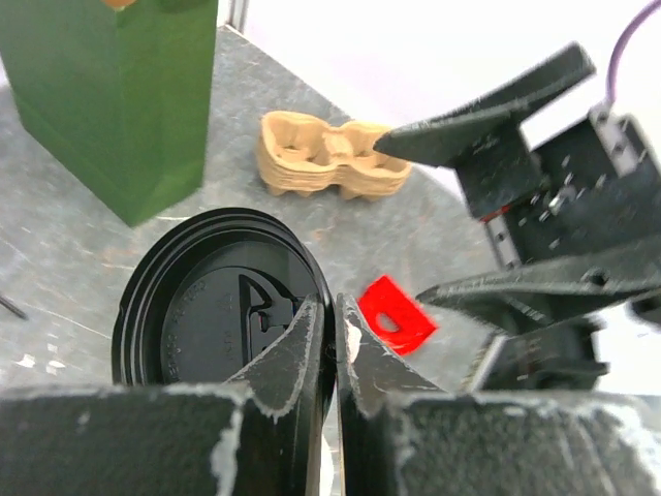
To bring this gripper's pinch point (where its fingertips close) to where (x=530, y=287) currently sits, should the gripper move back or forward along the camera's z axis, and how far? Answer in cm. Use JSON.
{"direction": "forward", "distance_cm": 6.2}

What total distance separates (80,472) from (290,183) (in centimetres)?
55.9

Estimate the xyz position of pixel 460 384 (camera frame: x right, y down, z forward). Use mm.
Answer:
(159, 168, 544)

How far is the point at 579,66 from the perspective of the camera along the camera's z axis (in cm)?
23.6

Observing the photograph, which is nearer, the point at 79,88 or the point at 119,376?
the point at 119,376

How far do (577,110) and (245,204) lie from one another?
1.571 ft

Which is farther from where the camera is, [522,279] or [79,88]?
[79,88]

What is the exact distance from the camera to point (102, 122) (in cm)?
43.3

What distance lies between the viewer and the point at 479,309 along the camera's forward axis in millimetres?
235

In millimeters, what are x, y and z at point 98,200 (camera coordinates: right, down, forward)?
(-280, -57, 541)

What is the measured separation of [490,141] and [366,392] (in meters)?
0.238

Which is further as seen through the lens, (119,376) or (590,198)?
(590,198)

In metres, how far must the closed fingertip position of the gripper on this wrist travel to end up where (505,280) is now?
0.106

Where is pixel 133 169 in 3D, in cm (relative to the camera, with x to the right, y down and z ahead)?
(-20.6, -8.2, 46.8)

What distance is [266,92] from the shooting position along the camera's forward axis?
0.769 meters

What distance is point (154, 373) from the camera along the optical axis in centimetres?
16.8

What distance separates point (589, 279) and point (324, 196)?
47.9 centimetres

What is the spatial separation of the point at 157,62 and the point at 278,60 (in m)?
0.521

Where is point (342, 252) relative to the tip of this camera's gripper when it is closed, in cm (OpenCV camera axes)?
(1.7, -1.3, 46.0)

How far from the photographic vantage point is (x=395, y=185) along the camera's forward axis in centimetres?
63.1

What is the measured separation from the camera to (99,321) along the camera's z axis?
45.8cm

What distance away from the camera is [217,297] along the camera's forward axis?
0.166m

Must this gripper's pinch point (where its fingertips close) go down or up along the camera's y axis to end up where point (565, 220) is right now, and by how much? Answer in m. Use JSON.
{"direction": "up", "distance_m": 0.034}

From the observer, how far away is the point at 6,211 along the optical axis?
497 mm

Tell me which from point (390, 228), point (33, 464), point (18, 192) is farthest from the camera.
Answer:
point (390, 228)

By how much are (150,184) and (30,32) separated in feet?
0.576

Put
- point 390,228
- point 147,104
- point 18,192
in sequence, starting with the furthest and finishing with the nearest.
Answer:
point 390,228
point 18,192
point 147,104
